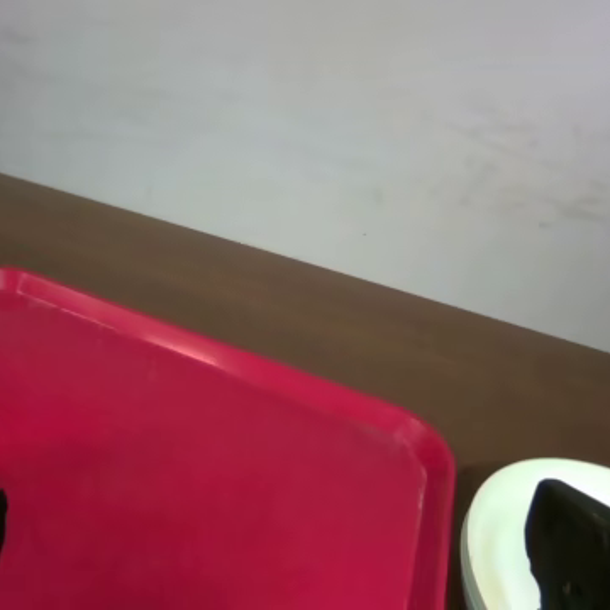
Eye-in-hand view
Q: how far from the white plate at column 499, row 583 are the gripper tips right now
A: about 258 millimetres
Q: Could you tell me how far to the left or right the red tray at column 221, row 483 is from the fingers?
A: left by 26 millimetres
Q: How far must the jaws travel forward to reach the level of the red tray?
A: about 178 millimetres
